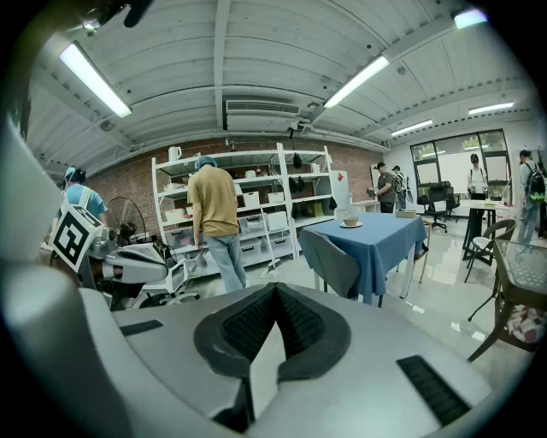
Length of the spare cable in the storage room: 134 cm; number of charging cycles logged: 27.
Which of these two is further from the camera: point (279, 240), the spot at (350, 223)? point (279, 240)
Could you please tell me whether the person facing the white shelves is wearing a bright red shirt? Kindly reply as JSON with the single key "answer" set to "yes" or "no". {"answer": "no"}
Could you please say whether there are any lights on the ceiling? Yes, there are lights on the ceiling.
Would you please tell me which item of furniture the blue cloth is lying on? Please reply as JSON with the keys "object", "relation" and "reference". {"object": "blue cloth", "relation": "on", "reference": "table"}
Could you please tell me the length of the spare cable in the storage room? The spare cable in the storage room is 134 cm long.
